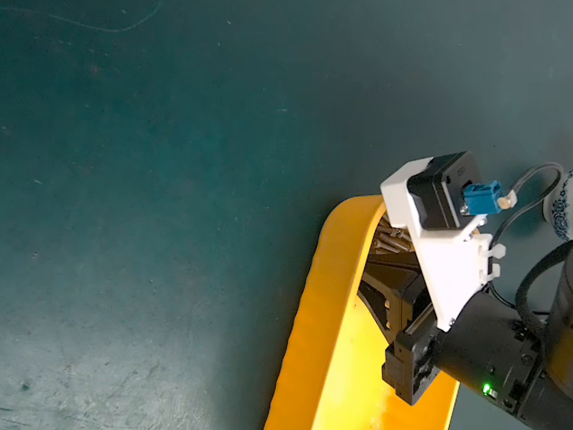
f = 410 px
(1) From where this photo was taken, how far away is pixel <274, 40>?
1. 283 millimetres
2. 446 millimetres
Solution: 1
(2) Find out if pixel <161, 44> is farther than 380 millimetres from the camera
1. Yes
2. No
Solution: 2
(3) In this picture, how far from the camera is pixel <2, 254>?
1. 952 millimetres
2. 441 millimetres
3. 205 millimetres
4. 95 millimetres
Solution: 3
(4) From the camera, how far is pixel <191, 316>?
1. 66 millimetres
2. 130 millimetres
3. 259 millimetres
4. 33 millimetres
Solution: 3
